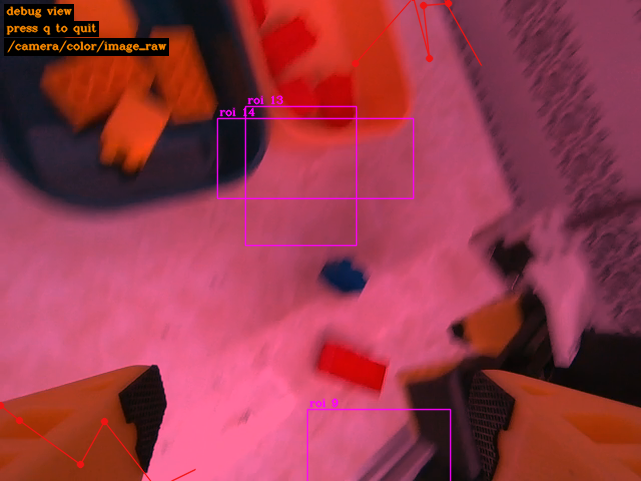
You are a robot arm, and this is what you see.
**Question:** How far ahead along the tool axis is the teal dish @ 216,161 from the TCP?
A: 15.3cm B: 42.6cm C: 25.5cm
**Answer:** C

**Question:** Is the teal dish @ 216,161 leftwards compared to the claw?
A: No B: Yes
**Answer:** B

